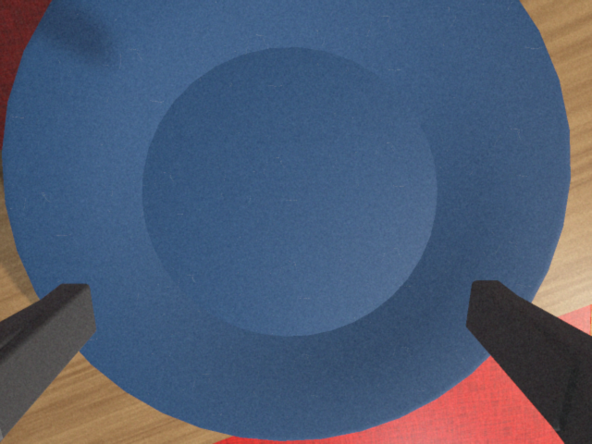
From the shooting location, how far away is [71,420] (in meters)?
0.237

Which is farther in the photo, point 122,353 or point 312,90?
point 122,353

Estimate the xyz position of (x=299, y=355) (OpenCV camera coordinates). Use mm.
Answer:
(2, 77, 220)

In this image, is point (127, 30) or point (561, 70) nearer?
point (127, 30)

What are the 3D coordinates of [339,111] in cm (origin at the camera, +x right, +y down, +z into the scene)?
(2.1, -5.4, 18.7)

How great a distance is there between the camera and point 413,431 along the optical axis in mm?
246

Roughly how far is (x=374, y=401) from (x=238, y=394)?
0.254 ft

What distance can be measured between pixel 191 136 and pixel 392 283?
0.437ft

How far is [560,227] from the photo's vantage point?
7.34 inches

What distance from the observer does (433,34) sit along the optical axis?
17.1 centimetres

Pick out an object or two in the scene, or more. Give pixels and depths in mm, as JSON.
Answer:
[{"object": "plate", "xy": [286, 196], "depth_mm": 198}]

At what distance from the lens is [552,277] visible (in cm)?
21.8

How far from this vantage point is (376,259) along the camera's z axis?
20.9 centimetres

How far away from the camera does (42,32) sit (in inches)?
6.24

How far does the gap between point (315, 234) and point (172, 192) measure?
0.078 metres

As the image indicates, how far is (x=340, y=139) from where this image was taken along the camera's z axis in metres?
0.191

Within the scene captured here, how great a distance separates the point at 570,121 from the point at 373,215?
111mm
